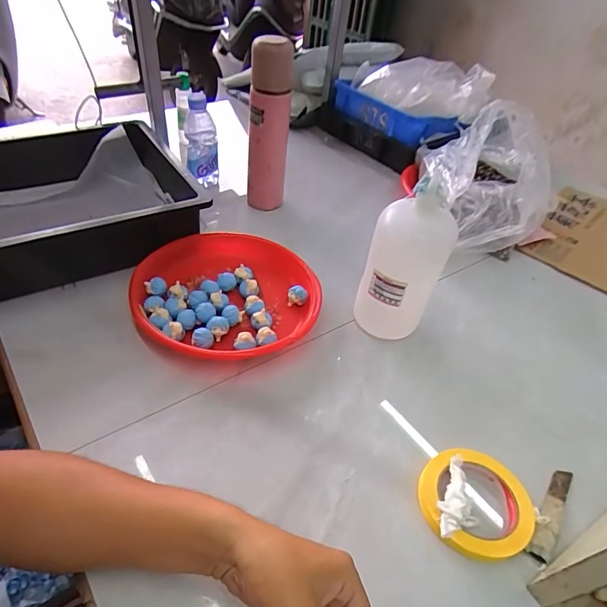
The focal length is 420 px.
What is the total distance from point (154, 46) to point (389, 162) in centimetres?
52.9

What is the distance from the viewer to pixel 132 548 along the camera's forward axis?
0.313 m

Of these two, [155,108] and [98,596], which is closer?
[98,596]

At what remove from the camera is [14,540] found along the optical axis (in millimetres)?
310

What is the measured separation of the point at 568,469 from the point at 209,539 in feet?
1.314

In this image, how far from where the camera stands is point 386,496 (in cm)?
41.8

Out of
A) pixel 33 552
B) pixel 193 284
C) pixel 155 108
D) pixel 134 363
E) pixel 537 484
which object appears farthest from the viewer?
pixel 155 108

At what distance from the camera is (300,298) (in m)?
0.603

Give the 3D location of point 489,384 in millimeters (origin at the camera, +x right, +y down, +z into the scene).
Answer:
(238, 108, 558)

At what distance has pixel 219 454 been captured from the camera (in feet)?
1.440

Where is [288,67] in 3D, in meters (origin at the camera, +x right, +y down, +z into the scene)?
(-0.025, -0.340, 0.662)

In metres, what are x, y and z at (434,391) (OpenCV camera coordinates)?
(0.164, 0.113, 0.538)

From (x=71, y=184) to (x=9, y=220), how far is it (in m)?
0.125

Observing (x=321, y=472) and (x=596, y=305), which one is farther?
(x=596, y=305)

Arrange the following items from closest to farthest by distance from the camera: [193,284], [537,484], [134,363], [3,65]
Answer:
[537,484] < [134,363] < [193,284] < [3,65]

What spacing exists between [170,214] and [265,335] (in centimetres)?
22.4

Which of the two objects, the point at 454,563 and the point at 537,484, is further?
the point at 537,484

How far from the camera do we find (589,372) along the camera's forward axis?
1.922 feet

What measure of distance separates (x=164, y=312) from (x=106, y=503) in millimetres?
267

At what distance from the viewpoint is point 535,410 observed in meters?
0.532

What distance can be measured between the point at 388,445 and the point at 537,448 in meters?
0.175

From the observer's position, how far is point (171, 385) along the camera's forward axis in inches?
19.33

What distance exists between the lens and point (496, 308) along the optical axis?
665mm
